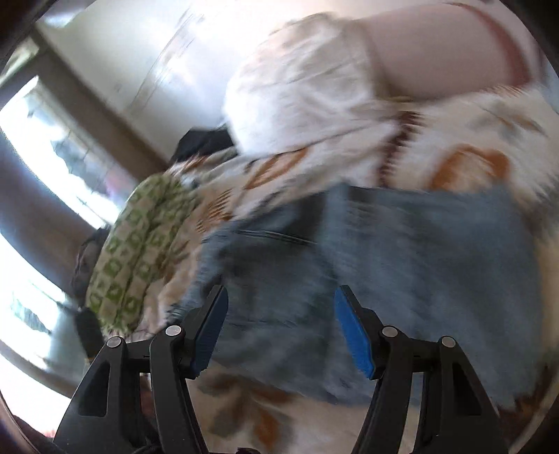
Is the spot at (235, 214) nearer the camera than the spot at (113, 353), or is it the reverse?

the spot at (113, 353)

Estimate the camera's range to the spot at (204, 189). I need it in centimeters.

61.0 cm

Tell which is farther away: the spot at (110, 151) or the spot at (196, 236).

the spot at (110, 151)

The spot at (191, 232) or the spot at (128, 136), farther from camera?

the spot at (128, 136)

